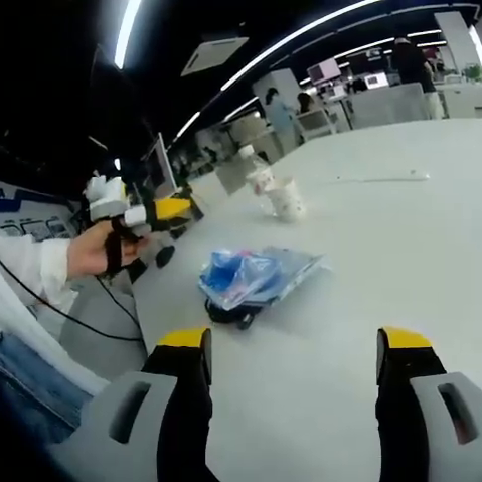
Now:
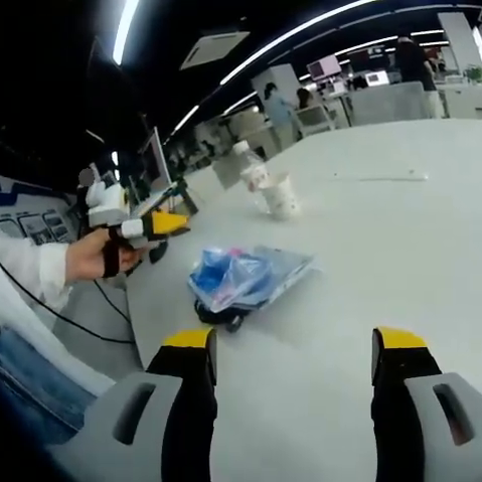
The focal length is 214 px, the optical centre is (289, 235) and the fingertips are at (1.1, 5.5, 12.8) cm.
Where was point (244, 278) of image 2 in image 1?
[255, 276]
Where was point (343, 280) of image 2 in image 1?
[350, 277]
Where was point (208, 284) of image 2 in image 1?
[219, 283]
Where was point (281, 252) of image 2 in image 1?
[288, 251]
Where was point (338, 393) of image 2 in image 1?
[345, 391]
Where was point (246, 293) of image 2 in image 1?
[256, 291]
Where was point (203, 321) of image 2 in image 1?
[213, 320]
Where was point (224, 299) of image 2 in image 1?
[236, 297]
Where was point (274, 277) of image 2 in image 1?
[283, 275]
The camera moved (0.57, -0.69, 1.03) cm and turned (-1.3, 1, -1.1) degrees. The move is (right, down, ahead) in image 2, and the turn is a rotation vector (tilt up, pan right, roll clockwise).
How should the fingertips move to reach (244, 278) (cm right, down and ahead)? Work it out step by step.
Match in image 1: (255, 276)
Lens distortion: small
With the camera's turn undone = (255, 276) rotated by (1.3, -1, 1.1) degrees = (251, 270)
Shift in y = 270 - 278 = -8 px, too small to triangulate
Depth by eye: about 25.0 cm
Right of the camera: about -5.4 cm
Down from the camera: about 5.3 cm
Offset = (right, down, depth) - fingertips = (-5.4, 5.3, 25.0) - (1.1, 5.5, 12.8) = (-6.5, -0.2, 12.2) cm
Would closing now pinch that exact spot? no
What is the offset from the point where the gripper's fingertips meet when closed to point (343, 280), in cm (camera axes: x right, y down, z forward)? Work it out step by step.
Match in image 1: (350, 277)
Lens distortion: small
With the camera's turn undone = (350, 277) rotated by (1.3, -1, 1.1) degrees = (345, 273)
Shift in y = 273 - 280 = -7 px, too small to triangulate
Depth by eye: about 25.7 cm
Right of the camera: about 6.8 cm
Down from the camera: about 5.7 cm
Offset = (right, down, depth) - fingertips = (6.8, 5.7, 25.7) - (1.1, 5.5, 12.8) = (5.7, 0.2, 12.9) cm
Would closing now pinch that exact spot? no
